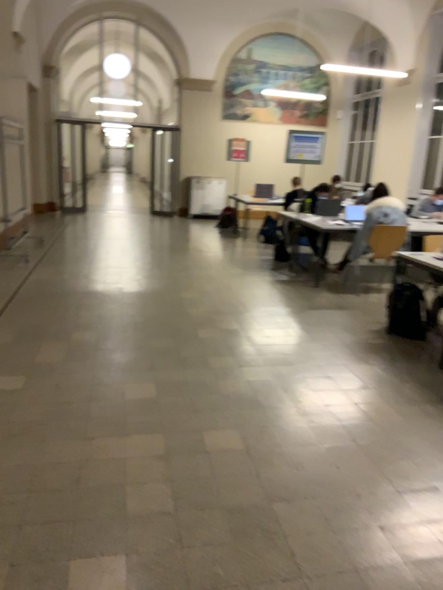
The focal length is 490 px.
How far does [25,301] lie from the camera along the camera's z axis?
14.8 ft

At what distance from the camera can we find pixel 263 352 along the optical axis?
3.72 metres

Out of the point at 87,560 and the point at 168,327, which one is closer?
the point at 87,560

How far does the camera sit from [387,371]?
11.6 feet

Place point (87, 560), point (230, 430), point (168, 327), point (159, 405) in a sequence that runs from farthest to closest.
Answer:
point (168, 327), point (159, 405), point (230, 430), point (87, 560)

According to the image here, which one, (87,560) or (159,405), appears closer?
(87,560)

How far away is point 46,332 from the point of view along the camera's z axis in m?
3.84

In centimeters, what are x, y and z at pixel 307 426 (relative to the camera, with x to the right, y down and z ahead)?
(47, 76, 271)

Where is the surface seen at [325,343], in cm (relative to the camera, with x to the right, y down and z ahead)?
(84, 44, 398)

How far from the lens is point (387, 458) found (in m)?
2.46

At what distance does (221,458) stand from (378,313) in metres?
2.98

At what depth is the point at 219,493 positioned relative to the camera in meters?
2.12

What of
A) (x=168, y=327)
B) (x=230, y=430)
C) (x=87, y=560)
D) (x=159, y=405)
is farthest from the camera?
(x=168, y=327)

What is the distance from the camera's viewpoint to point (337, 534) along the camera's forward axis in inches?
75.9

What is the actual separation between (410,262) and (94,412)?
2971 millimetres

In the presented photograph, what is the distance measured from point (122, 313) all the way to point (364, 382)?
84.3 inches

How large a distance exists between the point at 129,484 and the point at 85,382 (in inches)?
41.1

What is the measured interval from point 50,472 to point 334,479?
50.3 inches

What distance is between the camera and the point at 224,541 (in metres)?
1.85

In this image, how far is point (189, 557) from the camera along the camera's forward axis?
177 cm

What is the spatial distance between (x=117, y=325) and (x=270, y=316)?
141 cm

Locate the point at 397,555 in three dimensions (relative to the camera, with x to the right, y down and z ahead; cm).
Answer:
(66, 100, 185)

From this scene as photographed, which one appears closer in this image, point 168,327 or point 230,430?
point 230,430
